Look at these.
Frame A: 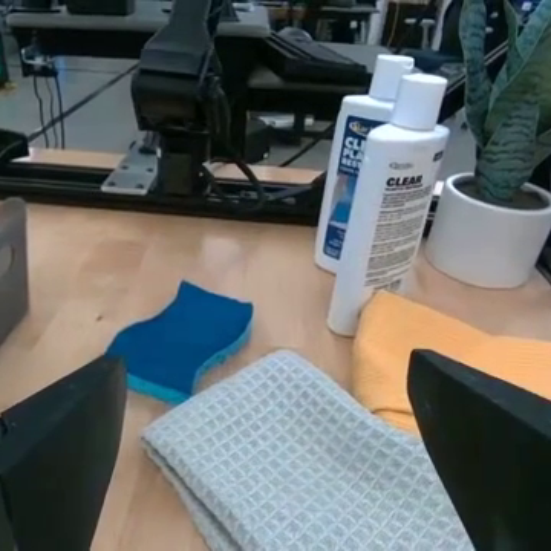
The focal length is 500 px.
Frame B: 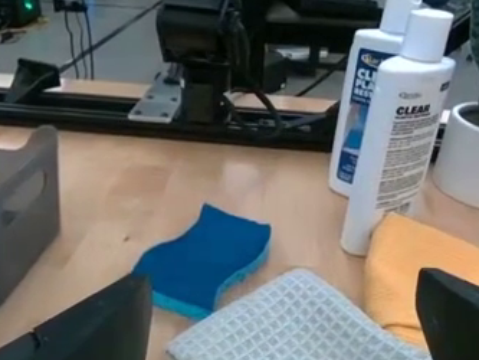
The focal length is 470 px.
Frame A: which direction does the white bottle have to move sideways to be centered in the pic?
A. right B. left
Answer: B. left
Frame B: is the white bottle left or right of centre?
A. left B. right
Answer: B. right
